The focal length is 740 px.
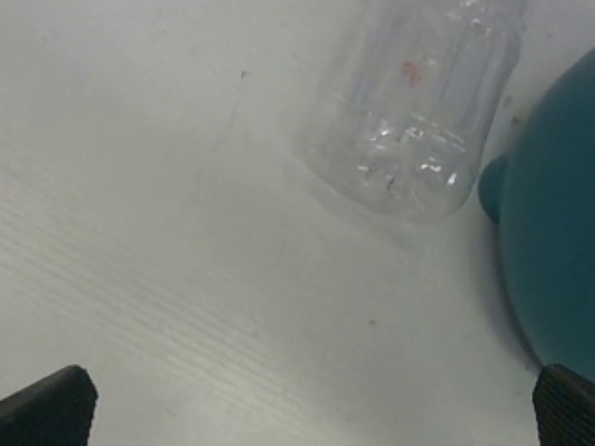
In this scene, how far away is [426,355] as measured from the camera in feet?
1.11

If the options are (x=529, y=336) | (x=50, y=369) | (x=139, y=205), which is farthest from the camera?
(x=529, y=336)

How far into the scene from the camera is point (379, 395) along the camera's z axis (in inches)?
12.88

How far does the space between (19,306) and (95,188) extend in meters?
0.06

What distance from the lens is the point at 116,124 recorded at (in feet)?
1.03

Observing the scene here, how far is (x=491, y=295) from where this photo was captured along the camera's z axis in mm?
356

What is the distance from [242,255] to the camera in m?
0.32

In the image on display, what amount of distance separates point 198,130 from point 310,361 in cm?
11.0

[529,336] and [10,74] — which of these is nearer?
[10,74]

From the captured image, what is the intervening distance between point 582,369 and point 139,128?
0.21 m

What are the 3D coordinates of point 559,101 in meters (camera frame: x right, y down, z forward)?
(0.112, -0.052, 0.315)

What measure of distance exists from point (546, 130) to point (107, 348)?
0.20m

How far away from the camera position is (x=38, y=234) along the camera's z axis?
0.966ft

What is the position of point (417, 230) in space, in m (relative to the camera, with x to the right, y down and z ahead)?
(0.057, 0.004, 0.350)

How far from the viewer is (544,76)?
1.281 ft

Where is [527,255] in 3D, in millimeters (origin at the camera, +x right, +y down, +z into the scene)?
(100, 14, 316)

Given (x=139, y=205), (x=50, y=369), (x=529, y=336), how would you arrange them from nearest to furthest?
(x=50, y=369) < (x=139, y=205) < (x=529, y=336)

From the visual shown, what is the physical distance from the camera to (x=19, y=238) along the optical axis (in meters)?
0.29

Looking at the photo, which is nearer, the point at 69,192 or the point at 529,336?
the point at 69,192

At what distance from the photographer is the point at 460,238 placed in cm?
35.6

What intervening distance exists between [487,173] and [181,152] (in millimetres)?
142

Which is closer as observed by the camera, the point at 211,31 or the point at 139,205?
the point at 139,205

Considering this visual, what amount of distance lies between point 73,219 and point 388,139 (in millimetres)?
147
